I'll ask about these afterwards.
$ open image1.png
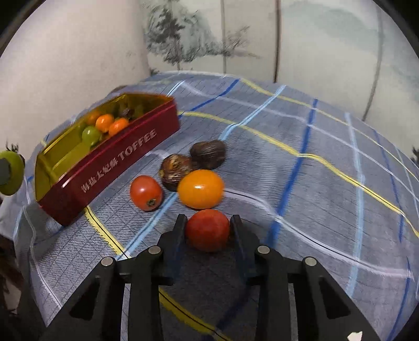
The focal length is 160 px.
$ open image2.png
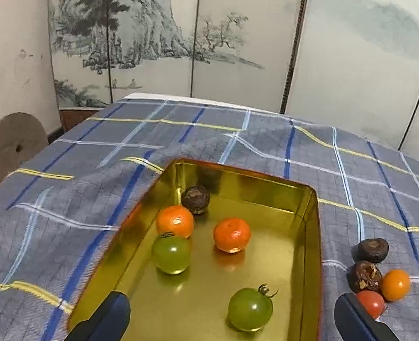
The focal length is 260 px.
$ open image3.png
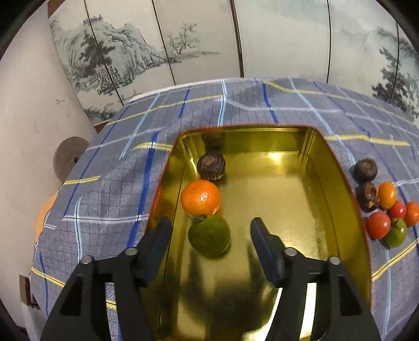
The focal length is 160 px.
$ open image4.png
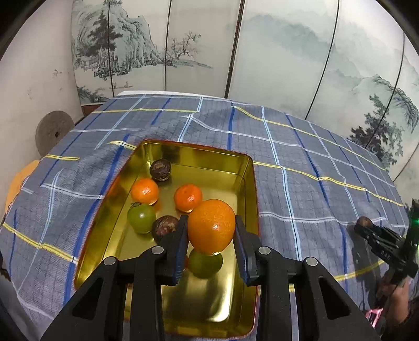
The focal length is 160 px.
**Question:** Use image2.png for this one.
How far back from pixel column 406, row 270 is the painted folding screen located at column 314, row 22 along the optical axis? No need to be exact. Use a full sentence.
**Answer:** From the camera, the painted folding screen located at column 314, row 22 is more distant than pixel column 406, row 270 by 483 mm.

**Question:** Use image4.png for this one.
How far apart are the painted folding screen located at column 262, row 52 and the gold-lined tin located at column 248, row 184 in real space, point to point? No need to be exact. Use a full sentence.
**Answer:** The real-world distance between the painted folding screen located at column 262, row 52 and the gold-lined tin located at column 248, row 184 is approximately 749 mm.

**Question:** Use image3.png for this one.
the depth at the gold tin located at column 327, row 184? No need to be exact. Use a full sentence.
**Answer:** Looking through the camera, the gold tin located at column 327, row 184 is about 144 mm away.

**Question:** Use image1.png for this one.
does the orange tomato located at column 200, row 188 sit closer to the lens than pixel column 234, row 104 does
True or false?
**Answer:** true

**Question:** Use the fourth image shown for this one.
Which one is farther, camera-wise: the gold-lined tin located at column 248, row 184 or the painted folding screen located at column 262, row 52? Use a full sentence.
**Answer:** Comparing how far the gold-lined tin located at column 248, row 184 and the painted folding screen located at column 262, row 52 are from the camera, the farther is the painted folding screen.

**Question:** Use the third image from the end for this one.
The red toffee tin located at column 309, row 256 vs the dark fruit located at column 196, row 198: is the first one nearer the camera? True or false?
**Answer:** true

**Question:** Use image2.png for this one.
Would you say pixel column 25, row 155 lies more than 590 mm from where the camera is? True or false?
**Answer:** true

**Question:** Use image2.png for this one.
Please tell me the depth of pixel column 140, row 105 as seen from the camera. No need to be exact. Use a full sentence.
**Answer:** Pixel column 140, row 105 lies at roughly 605 mm from the camera.

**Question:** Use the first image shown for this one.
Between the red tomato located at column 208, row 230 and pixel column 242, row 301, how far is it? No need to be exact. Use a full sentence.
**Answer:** Taking depth into account, pixel column 242, row 301 and the red tomato located at column 208, row 230 are 61 mm apart.

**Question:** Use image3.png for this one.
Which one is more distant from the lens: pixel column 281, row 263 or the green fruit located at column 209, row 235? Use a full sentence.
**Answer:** For pixel column 281, row 263 versus the green fruit located at column 209, row 235, the deeper object is the green fruit located at column 209, row 235.

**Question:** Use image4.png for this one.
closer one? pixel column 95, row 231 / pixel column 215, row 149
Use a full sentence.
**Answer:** Of pixel column 95, row 231 and pixel column 215, row 149, the shallower in depth is pixel column 95, row 231.

